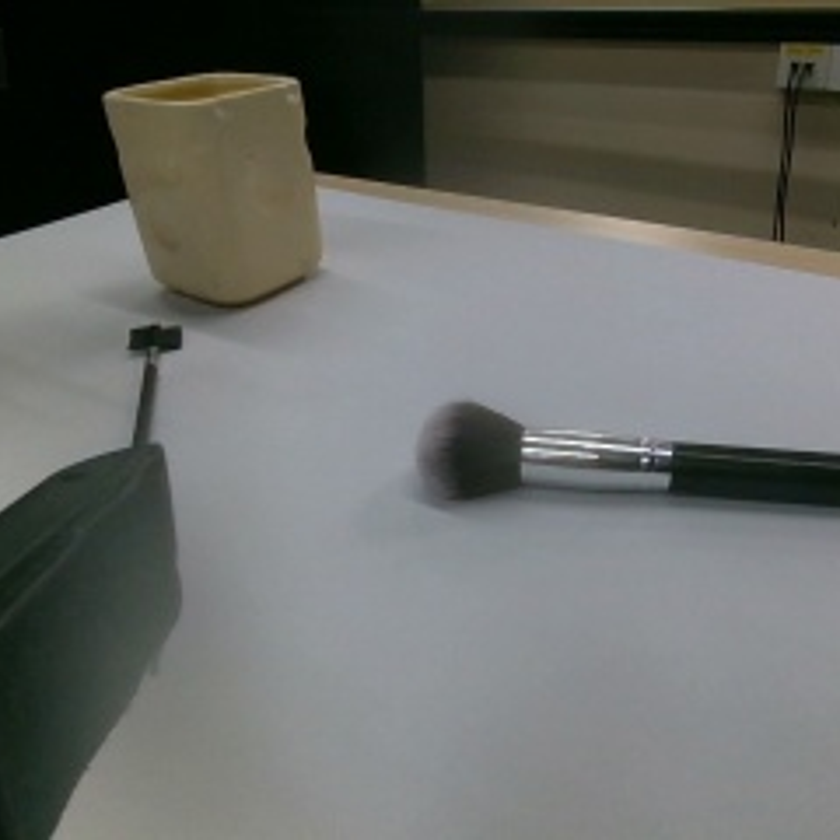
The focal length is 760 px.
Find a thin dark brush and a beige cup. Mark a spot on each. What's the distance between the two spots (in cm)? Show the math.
Thin dark brush: pixel (474, 435), depth ≈ 25.6 cm
Beige cup: pixel (204, 131), depth ≈ 36.5 cm
Difference across the image ≈ 19.4 cm
Depth difference = 36.5 - 25.6 = 10.9 cm
Straight-line distance = √(difference across the image² + depth difference²) = √(19.4² + 10.9²) = 22.3 cm
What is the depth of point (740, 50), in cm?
133.3
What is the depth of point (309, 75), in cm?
115.1
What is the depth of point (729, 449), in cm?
25.4
